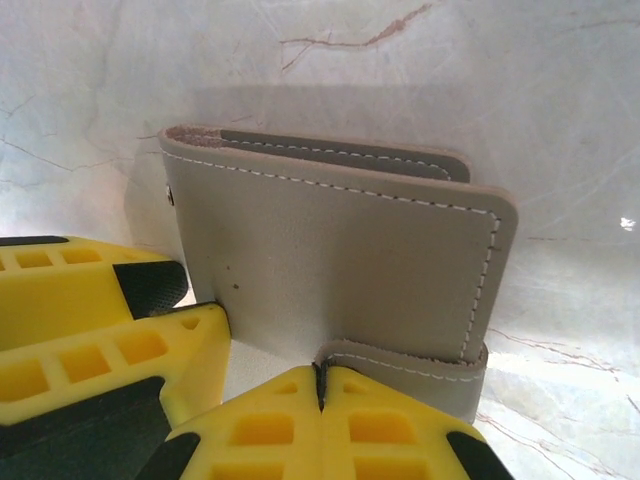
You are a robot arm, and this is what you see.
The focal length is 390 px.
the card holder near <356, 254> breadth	7.6 centimeters.
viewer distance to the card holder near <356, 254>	7.9 centimeters.
